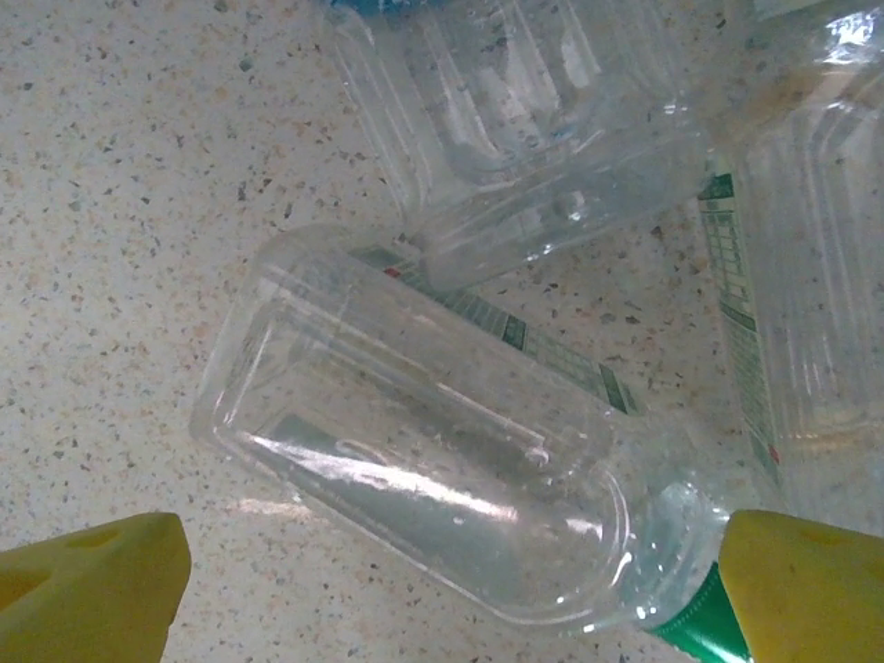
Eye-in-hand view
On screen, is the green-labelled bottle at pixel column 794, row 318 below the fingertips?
no
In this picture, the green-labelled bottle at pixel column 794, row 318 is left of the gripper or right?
right
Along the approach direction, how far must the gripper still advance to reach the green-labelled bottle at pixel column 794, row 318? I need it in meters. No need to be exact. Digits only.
0.06
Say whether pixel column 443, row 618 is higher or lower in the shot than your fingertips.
lower
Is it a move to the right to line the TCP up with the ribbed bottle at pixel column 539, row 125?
yes
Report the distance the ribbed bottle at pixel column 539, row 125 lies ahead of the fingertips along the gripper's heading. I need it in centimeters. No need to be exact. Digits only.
9
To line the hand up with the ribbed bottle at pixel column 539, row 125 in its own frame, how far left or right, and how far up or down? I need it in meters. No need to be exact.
right by 0.02; up by 0.06
